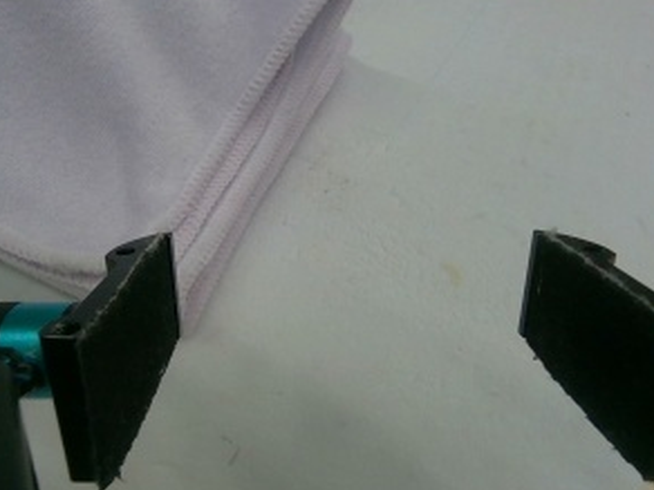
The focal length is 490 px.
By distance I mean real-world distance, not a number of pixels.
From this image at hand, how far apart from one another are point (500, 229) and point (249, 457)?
0.13m

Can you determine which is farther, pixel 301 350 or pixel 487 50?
pixel 487 50

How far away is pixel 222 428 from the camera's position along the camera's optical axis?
14.1 cm

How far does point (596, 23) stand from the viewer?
1.022 feet

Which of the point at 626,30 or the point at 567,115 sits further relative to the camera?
the point at 626,30

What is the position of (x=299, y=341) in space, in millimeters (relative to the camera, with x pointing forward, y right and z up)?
(160, -9, -32)

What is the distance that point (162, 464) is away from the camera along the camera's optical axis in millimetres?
133

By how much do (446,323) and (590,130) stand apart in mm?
140

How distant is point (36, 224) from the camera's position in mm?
173

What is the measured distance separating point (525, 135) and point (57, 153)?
205mm

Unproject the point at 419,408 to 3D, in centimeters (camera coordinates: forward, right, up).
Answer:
(14.9, 2.8, -5.0)

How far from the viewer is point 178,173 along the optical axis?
18.4 cm

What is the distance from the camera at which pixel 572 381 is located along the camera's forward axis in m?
0.09

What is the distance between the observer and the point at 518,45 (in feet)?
0.94

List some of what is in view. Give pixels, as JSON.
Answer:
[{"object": "towel", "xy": [50, 119]}]

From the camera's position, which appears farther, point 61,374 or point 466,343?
point 466,343

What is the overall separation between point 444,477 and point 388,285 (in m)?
0.07

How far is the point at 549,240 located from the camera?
94 mm
